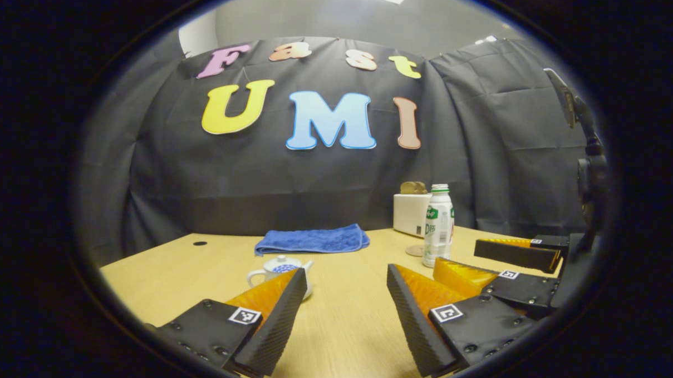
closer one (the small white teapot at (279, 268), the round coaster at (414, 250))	the small white teapot
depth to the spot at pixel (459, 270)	0.10 m
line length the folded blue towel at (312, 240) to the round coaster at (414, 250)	0.30 m
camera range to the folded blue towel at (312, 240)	0.51 m
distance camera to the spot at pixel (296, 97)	0.67 m
